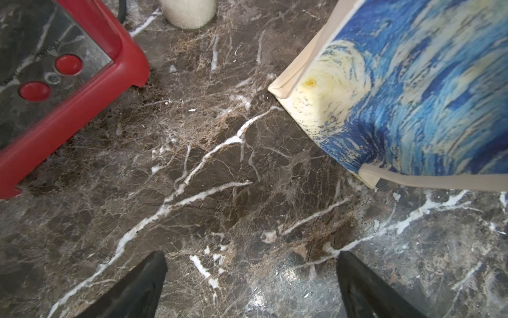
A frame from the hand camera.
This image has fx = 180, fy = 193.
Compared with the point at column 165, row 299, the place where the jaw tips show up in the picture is higher.
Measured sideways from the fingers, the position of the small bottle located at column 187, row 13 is 2.6 inches left.
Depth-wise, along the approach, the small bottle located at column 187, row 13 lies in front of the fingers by 6.6 inches.
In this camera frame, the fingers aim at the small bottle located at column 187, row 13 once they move up.
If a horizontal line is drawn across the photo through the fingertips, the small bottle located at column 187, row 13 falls above it.
